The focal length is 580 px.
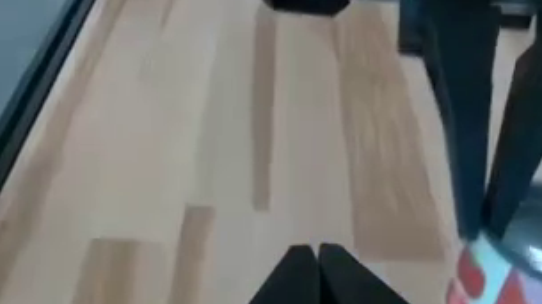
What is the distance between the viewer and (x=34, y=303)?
25.4 centimetres

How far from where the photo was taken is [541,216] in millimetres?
209

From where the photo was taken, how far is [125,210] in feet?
0.981

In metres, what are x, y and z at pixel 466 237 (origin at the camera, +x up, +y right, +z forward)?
(-0.030, 0.067, 0.200)

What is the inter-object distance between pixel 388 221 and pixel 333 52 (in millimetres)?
161

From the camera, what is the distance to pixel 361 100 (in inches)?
15.12

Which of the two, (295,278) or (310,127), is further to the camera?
(310,127)

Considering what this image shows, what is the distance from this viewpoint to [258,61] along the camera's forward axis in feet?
1.341

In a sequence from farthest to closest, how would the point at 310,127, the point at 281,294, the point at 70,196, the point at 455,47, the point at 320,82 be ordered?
the point at 320,82 → the point at 310,127 → the point at 70,196 → the point at 455,47 → the point at 281,294

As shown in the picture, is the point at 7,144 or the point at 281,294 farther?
the point at 7,144

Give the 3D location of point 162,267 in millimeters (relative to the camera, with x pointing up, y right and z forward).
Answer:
(-56, -52, 274)

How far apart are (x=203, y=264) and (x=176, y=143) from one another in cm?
8.9

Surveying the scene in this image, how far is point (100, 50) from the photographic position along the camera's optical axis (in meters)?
0.405

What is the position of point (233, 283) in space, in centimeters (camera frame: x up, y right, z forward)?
(-6.2, -1.8, 27.1)

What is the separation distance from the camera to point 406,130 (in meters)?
0.366

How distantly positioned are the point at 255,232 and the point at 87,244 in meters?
0.083

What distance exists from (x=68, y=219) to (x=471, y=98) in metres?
0.203

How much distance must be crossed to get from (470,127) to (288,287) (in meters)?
0.129

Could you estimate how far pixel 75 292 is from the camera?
260mm

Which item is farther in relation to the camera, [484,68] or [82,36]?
[82,36]

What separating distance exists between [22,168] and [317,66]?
0.678 feet

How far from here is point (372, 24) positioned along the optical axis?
0.457m

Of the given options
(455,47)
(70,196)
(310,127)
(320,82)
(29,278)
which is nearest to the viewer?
(455,47)
